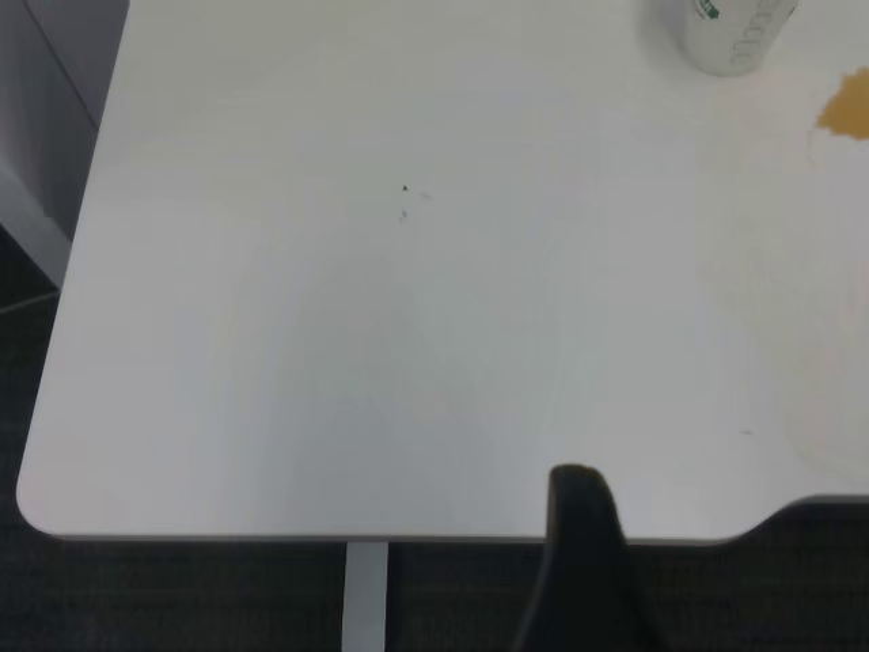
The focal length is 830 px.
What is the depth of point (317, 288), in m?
0.54
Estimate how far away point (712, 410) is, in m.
0.50
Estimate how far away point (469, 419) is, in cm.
50.0
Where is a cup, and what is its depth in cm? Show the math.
Location: (725, 34)
Opposite edges: (683, 38), (775, 38)
Size in the image = 775 - 683 = 92 px
True size ≈ 6.3 cm
Depth = focal length × true size / size in the image = 830 × 6.3 / 92 = 56.8 cm
